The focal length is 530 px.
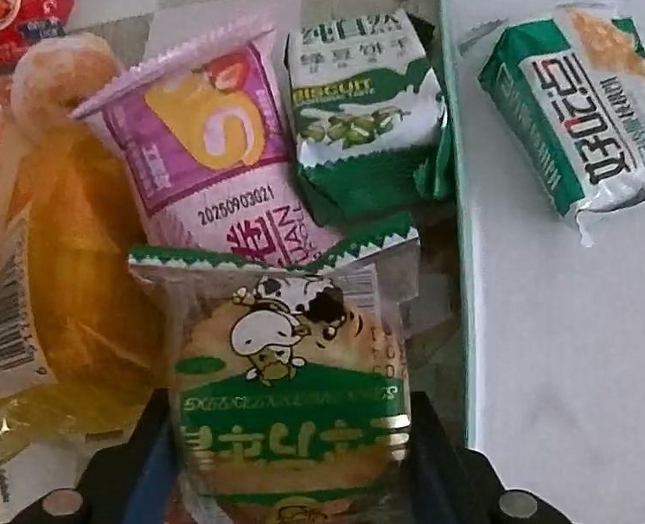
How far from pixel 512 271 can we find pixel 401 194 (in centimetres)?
4.4

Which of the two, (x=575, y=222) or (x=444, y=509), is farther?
(x=575, y=222)

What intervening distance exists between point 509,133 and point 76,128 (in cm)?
13.7

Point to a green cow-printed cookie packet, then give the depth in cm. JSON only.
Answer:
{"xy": [288, 388], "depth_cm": 9.7}

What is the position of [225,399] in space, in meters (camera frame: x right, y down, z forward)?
(-0.018, 0.026, 0.096)

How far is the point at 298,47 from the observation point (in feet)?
0.51

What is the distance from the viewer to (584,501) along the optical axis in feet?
0.42

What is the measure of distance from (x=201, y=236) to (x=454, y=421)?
87mm

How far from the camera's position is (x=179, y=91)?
0.432 feet

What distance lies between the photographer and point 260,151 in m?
0.13

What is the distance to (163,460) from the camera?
9.3 centimetres

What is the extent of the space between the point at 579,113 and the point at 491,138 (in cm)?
3.5

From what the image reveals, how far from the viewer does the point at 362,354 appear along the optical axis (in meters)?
0.10

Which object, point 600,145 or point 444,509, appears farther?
point 600,145

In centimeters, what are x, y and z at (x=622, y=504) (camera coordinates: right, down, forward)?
(8.9, 7.0, 12.7)

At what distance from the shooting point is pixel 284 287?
102 mm

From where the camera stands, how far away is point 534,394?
0.461 ft

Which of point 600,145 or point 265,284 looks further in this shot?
point 600,145
